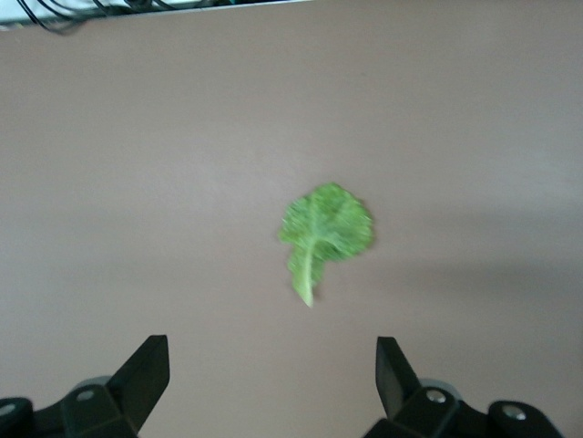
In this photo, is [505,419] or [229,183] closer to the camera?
[505,419]

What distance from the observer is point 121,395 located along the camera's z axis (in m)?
0.115

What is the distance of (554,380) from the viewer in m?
0.474

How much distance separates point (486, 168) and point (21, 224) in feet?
2.461

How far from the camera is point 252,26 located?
1.690ft

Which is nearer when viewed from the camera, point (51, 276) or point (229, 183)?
point (229, 183)

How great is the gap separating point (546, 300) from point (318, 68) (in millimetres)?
445

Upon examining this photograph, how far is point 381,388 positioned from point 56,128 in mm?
659

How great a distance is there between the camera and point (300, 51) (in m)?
0.505

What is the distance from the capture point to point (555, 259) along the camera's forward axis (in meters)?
0.464

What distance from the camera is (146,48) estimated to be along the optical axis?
547mm

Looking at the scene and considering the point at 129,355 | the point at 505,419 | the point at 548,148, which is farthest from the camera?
the point at 129,355

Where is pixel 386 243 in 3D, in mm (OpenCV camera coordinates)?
(131, 29, 501)

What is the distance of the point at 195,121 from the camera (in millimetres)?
540

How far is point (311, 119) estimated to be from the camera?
20.02 inches

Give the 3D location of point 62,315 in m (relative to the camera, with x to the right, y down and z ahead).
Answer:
(-0.402, 0.160, 0.606)

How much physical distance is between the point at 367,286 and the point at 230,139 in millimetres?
299
